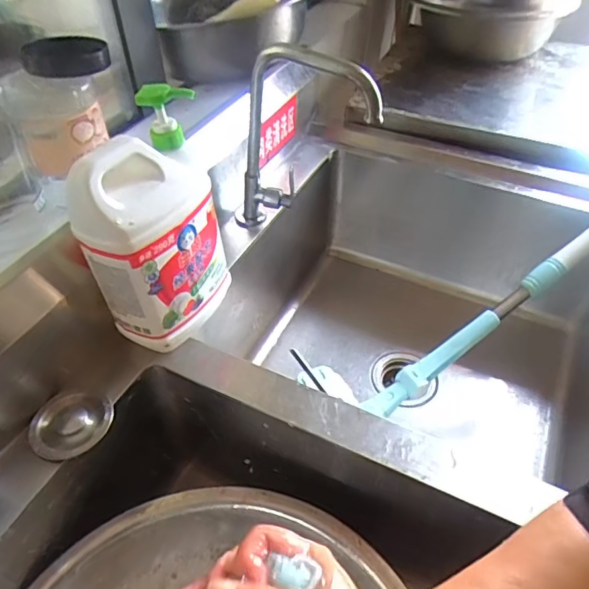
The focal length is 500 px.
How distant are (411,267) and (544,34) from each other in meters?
0.514

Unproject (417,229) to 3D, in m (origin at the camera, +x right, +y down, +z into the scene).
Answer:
(0.234, -0.124, 0.953)

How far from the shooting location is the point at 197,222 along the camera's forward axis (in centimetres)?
52.4

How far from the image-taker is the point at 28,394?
575 mm

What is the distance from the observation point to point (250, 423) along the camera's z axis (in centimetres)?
58.8

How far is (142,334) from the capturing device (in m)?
0.554

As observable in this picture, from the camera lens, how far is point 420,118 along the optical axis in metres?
0.902

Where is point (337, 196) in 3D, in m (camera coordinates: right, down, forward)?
(0.081, -0.187, 0.950)

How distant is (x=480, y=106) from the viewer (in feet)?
2.970

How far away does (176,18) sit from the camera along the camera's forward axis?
0.870 metres

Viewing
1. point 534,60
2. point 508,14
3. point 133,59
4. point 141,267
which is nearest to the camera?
point 141,267

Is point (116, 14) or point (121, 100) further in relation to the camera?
point (121, 100)

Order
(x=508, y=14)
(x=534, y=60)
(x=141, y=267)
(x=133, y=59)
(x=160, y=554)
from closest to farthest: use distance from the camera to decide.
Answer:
1. (x=141, y=267)
2. (x=160, y=554)
3. (x=133, y=59)
4. (x=508, y=14)
5. (x=534, y=60)

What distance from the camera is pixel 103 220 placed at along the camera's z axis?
44.8cm

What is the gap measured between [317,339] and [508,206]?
40.4 cm

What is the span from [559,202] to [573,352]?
12.87 inches

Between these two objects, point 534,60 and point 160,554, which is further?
point 534,60

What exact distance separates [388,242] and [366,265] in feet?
0.273

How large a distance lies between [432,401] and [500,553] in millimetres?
539

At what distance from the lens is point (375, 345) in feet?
3.096

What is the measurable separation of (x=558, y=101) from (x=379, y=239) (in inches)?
16.42

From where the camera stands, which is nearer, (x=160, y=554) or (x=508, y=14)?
(x=160, y=554)

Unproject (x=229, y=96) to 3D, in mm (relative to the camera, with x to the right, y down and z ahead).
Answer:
(-101, -310, 785)
